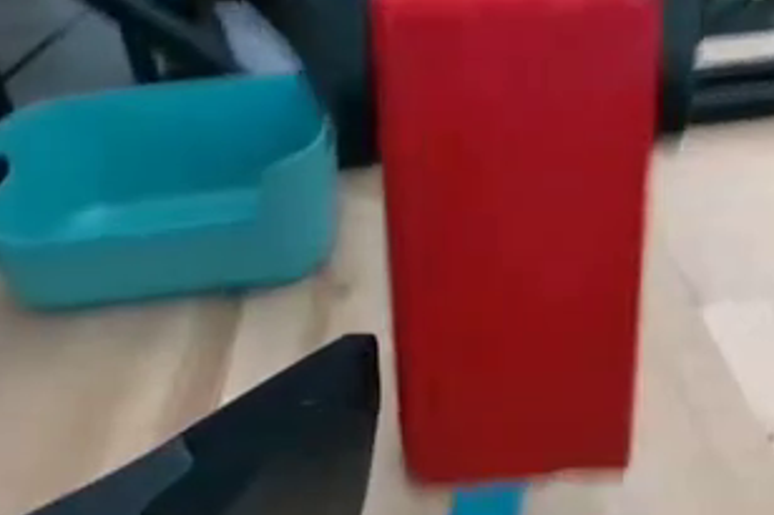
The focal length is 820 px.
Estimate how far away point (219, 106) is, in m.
0.540
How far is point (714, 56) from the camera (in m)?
0.694
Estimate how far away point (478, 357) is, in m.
0.095
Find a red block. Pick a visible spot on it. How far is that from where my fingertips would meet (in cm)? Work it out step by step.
Where the fingertips would meet: at (585, 366), depth ≈ 10.9 cm
Red block: at (516, 41), depth ≈ 8.4 cm
Forward = object depth − fingertip depth = 8.4 − 10.9 = -2.5 cm
Right of the fingertips ≈ -0.9 cm
Down from the fingertips ≈ -3.7 cm
Distance = √(forward² + right² + down²) = √((-2.5)² + (-0.9)² + (-3.7)²) = 4.6 cm
